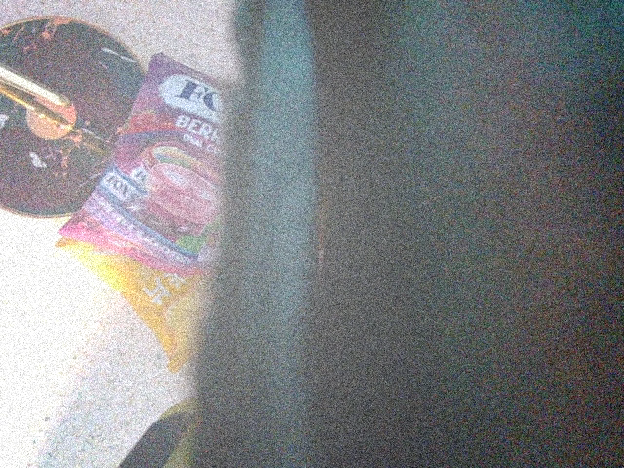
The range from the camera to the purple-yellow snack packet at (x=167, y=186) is 24.7 centimetres.
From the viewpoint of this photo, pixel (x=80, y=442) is 29.0 centimetres away.
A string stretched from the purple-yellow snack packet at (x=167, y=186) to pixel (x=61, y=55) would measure 14.5 centimetres.
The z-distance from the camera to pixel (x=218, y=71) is 31.1 centimetres.
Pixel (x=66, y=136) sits 28.1 centimetres from the camera.
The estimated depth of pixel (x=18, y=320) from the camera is 29.1 centimetres.
